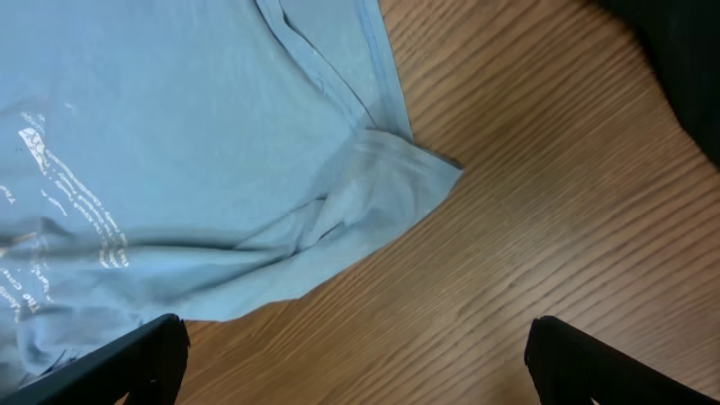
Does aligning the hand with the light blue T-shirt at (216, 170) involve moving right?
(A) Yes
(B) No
B
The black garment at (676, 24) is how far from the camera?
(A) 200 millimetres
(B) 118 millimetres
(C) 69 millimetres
A
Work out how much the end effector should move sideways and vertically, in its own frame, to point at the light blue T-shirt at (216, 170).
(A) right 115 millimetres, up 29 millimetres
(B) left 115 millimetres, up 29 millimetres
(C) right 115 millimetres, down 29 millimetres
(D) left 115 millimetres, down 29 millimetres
D
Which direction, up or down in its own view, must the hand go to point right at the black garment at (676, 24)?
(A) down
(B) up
B
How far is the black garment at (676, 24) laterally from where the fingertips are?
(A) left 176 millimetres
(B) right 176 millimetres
B
